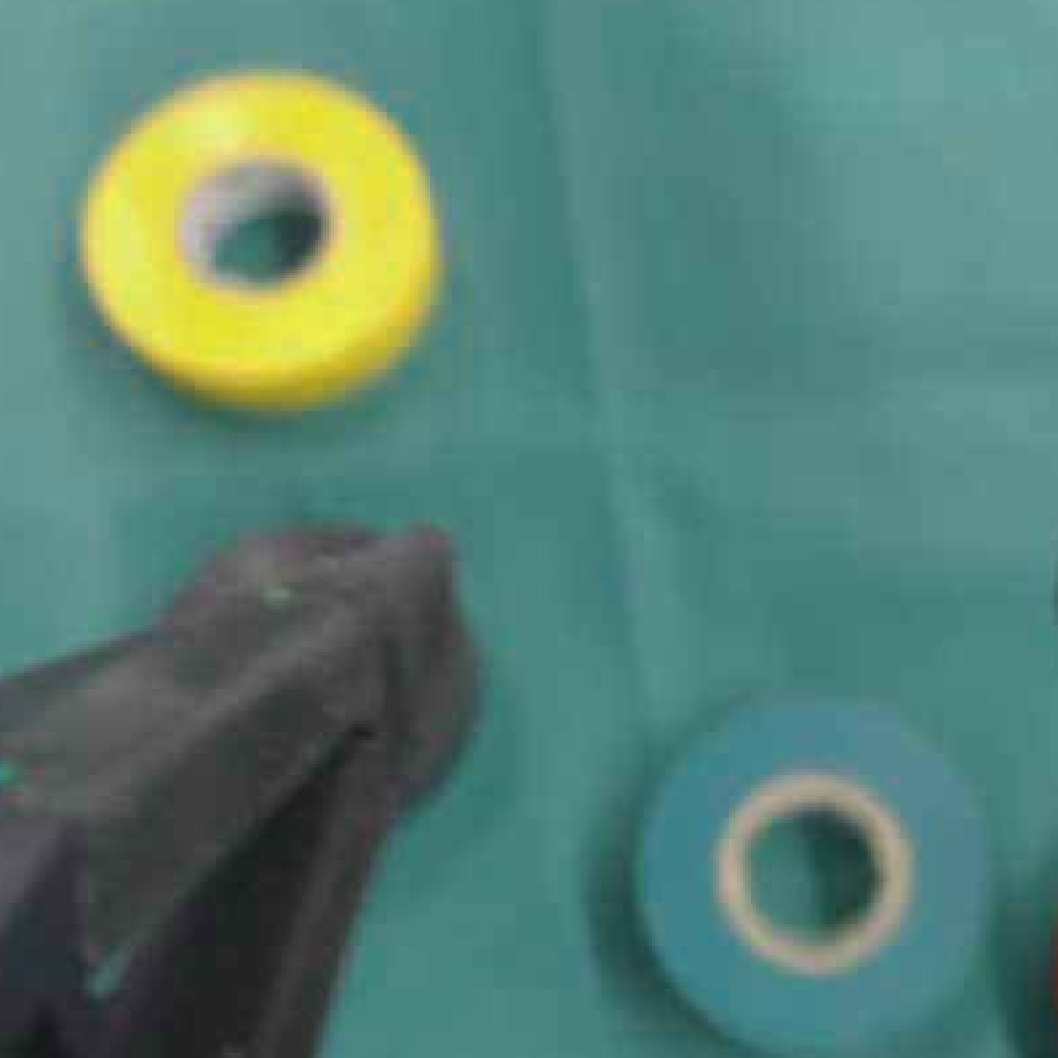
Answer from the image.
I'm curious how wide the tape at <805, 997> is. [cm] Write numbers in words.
seven centimetres
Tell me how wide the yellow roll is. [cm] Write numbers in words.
eight centimetres
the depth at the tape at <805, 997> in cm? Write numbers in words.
thirty-four centimetres
